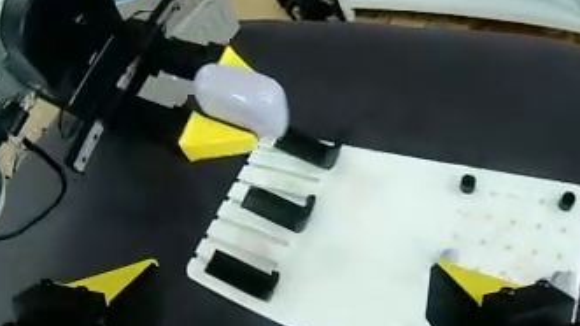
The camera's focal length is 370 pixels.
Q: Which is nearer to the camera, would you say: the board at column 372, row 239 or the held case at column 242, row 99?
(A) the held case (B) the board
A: A
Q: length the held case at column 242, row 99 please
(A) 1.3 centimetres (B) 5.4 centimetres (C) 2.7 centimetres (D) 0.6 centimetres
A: B
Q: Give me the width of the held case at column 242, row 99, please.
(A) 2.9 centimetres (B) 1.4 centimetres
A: A
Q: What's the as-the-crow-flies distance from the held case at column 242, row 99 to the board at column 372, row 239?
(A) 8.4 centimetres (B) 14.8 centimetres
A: B
